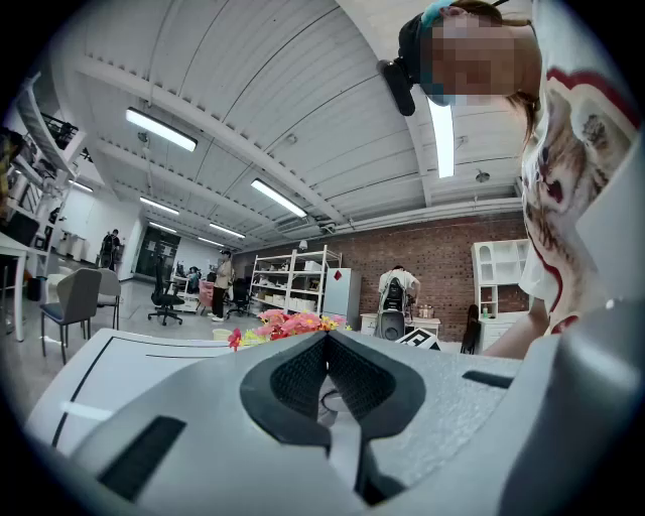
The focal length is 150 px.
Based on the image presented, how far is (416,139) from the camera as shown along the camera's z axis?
53.41 inches

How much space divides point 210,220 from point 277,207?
9.942 feet

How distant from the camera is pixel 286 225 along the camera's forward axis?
4.189 metres

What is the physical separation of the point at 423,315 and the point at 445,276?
79.9cm

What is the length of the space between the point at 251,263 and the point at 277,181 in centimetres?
380.6

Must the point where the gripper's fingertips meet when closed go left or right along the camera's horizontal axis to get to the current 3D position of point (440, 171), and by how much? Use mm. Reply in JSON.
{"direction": "right", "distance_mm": 1456}

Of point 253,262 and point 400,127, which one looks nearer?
point 400,127

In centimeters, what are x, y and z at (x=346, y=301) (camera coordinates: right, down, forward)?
(39.2, 82.2, 266.7)

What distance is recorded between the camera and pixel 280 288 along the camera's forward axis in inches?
151.53

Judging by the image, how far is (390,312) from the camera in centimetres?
183.1

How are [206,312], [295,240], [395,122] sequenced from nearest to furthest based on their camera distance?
1. [395,122]
2. [206,312]
3. [295,240]

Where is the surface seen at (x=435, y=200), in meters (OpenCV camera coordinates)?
(2.169, -1.098, 2.489)

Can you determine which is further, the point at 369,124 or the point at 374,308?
the point at 374,308

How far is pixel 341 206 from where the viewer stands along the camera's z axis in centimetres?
332.5

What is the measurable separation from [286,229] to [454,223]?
4038 mm

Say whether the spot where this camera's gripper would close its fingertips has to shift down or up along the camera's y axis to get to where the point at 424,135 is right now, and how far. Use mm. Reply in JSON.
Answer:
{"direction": "up", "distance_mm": 1562}

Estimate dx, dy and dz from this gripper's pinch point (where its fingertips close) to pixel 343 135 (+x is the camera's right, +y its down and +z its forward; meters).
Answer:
(0.237, -1.638, 1.576)

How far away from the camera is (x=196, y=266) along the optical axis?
474.1 cm

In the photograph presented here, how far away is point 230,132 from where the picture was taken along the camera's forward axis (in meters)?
1.558

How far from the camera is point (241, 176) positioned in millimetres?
2578

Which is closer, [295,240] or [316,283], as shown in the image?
[316,283]

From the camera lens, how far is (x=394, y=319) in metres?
1.806

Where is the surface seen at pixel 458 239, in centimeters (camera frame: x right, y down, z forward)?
(244.0, -31.0, 225.8)

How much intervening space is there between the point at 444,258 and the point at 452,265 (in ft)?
0.589

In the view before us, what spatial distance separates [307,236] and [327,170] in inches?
95.68

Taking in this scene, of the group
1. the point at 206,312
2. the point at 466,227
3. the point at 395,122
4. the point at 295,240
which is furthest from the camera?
the point at 295,240

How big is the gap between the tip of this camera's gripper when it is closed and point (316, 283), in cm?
327.3
